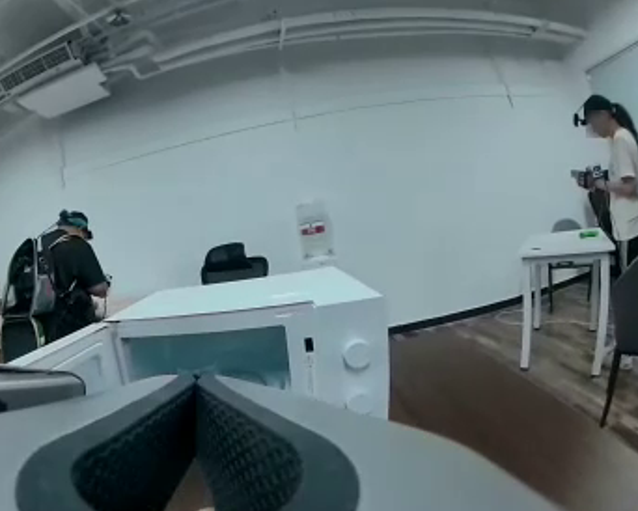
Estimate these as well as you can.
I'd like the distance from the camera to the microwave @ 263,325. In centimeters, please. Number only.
41.0
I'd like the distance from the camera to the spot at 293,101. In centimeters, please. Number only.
245.4
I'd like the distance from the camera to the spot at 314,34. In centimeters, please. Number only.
207.4
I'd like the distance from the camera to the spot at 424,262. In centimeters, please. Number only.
271.5
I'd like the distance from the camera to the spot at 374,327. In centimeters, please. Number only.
39.8
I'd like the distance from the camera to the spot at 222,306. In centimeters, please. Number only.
42.3
